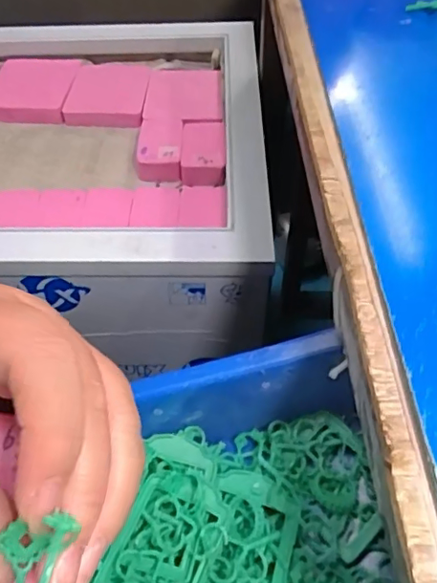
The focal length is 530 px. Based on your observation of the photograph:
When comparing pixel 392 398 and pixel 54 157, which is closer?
pixel 392 398

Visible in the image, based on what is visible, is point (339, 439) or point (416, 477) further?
point (339, 439)

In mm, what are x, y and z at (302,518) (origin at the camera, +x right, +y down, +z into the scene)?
(43, 118, 298)

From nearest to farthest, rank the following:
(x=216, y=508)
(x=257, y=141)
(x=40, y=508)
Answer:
(x=40, y=508), (x=216, y=508), (x=257, y=141)

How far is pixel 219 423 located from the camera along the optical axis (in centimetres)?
33.0

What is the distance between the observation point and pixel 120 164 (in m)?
0.568

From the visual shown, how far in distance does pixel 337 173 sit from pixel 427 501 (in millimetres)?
154

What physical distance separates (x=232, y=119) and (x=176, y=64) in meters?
0.184

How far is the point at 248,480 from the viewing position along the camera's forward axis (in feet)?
1.016

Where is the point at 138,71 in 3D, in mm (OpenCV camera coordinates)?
(-102, -281, 649)

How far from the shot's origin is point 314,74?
12.43 inches

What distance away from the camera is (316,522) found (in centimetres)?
29.8

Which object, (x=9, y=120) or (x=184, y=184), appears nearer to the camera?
(x=184, y=184)

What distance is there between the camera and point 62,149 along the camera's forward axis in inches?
22.73

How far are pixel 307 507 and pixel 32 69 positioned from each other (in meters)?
0.603

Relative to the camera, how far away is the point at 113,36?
0.665 m

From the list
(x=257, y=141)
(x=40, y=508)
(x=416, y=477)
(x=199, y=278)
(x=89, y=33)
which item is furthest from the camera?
(x=89, y=33)

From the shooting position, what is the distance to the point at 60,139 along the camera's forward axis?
585 mm

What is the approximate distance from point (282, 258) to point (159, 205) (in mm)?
649

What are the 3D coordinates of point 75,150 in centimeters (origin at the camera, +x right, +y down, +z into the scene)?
(-16.1, -15.8, 57.7)

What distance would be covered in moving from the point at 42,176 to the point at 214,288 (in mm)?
241

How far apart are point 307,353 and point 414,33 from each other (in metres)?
0.229

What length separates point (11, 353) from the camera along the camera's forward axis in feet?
0.442
